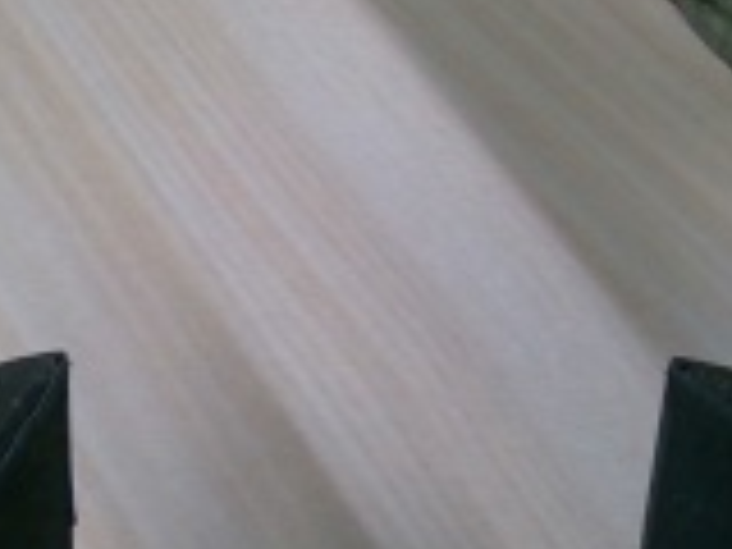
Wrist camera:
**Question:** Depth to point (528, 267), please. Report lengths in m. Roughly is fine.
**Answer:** About 0.16 metres from the camera.

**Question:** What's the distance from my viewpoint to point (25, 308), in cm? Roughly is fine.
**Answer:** Around 15 centimetres.

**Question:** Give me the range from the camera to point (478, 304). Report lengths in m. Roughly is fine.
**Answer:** The camera is 0.15 metres from point (478, 304).

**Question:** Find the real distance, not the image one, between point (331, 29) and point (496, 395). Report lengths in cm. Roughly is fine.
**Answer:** I'd say 7 centimetres.

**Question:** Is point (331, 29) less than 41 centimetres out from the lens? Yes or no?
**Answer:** yes

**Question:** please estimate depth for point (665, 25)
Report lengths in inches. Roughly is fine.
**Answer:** 7 inches from the camera.

